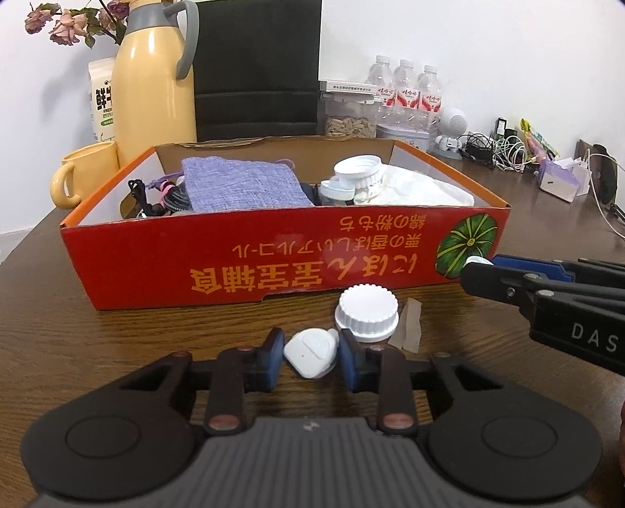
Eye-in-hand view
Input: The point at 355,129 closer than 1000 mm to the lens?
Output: Yes
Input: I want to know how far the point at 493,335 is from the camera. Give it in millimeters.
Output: 180 mm
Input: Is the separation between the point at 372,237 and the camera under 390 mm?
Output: Yes
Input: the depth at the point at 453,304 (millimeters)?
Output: 206 mm
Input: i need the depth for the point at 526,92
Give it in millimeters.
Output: 651 mm
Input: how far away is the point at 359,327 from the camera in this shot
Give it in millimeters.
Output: 171 mm
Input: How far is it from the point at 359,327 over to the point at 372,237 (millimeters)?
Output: 57 mm
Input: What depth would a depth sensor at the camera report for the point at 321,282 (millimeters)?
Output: 200 mm
